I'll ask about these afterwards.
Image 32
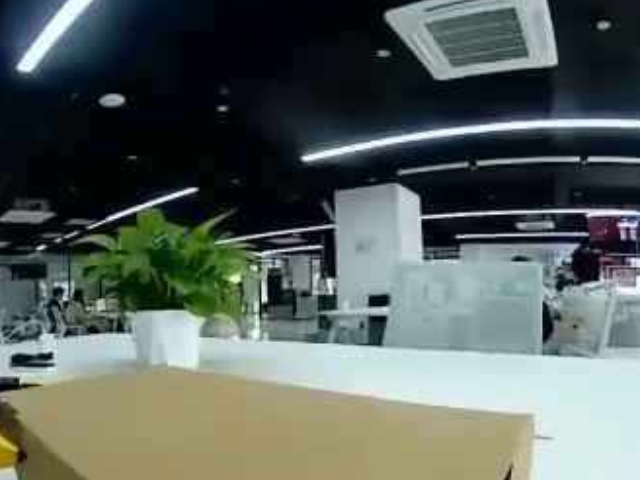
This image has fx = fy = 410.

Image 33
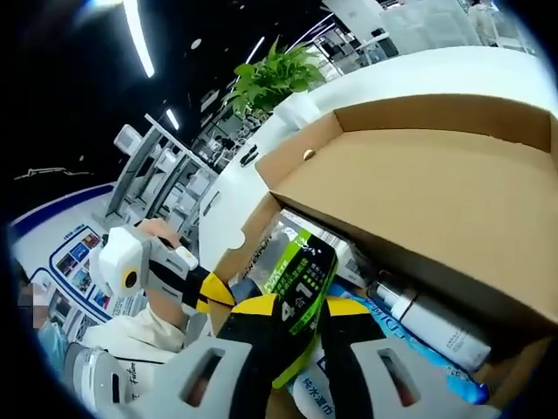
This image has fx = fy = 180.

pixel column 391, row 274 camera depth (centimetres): 13
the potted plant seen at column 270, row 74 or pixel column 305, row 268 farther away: potted plant seen at column 270, row 74
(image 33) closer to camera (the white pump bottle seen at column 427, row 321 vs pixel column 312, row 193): white pump bottle seen at column 427, row 321
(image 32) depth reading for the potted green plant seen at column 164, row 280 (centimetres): 72
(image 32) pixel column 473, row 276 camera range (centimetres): 110
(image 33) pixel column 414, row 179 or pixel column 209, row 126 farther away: pixel column 209, row 126
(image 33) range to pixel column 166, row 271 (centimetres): 18
